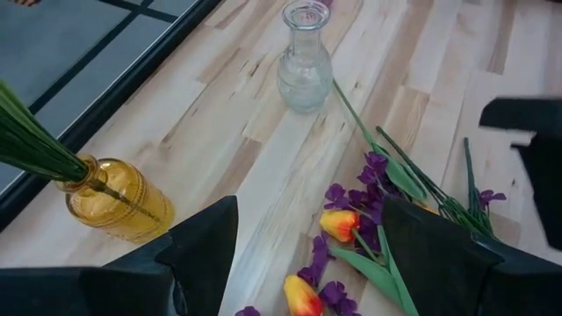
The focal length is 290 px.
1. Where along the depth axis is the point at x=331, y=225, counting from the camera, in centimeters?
30.0 centimeters
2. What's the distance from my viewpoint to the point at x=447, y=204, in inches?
11.9 inches
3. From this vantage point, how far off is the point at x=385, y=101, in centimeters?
40.5 centimeters
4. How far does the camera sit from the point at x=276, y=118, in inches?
15.7 inches
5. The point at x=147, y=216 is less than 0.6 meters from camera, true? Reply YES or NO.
YES
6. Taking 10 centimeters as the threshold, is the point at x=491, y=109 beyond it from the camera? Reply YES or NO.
YES
